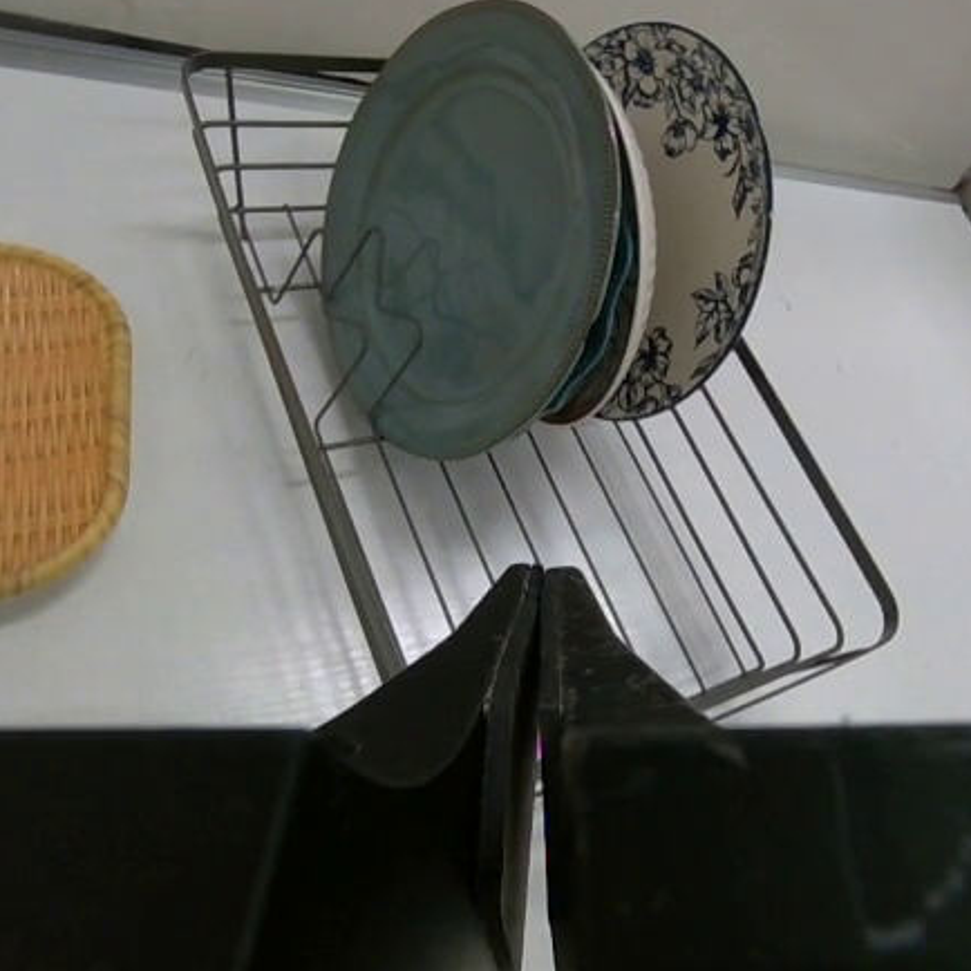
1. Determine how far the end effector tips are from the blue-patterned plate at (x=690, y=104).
Approximately 15 inches
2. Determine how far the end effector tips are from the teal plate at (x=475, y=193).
Approximately 13 inches
